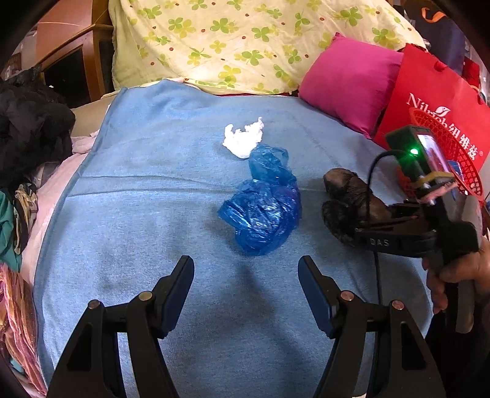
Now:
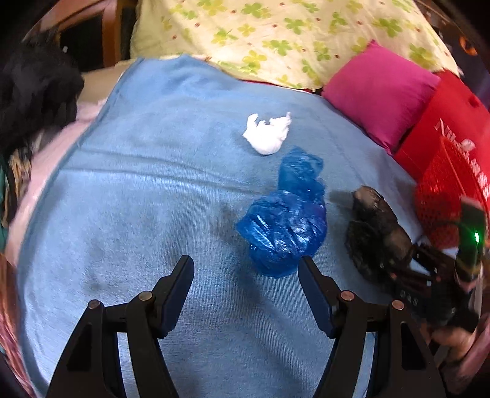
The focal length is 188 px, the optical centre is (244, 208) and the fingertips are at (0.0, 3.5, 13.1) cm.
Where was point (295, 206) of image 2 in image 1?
[264, 189]
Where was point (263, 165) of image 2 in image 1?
[243, 167]
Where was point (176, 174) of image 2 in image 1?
[169, 186]
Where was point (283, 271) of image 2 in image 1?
[263, 246]
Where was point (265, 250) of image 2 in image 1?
[244, 230]
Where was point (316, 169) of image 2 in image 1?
[282, 158]
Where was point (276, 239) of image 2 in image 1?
[251, 218]
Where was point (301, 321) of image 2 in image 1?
[292, 295]
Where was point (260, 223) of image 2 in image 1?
[236, 207]
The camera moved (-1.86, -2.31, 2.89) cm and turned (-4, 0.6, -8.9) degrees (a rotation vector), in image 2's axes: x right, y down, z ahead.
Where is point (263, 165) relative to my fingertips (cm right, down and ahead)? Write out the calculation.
Same point in image 1: (243, 167)
Lens distortion: too large to triangulate
Estimated depth ~ 25.3 cm
Right of the camera ~ 2.7 cm
Down from the camera ~ -6.0 cm
From the fingertips = (right, down, depth) - fingertips = (2.7, -6.0, 25.3) - (0.0, 3.5, 13.1) = (2.7, -9.5, 12.2) cm
Between the fingers? no
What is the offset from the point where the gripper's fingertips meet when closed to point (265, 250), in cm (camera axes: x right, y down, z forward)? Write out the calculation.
Same point in image 1: (244, 230)
Lens distortion: small
With the camera's turn undone = (244, 230) rotated by (4, -0.6, 8.9) degrees = (240, 216)
Shift in y = 216 - 250 = -34 px
Pixels from centre = 216 - 208 = 8 px
Depth = (focal length * move down - pixels from centre * move ahead) / shift = (188 * (-2.31) - 8 * 2.89) / (-34) = (-434.28 - 23.12) / (-34) = -457.4 / (-34) = 13.5 cm
Right of the camera = (x - centre x) * depth / focal length = (265 - 244) * 13.5 / 188 = 1.5 cm
Down from the camera = (y - centre y) * depth / focal length = (250 - 208) * 13.5 / 188 = 3.0 cm
From the fingertips = (right, down, depth) - fingertips = (1.5, 3.0, 13.5) - (0.0, 3.5, 13.1) = (1.5, -0.5, 0.4) cm
Between the fingers? yes
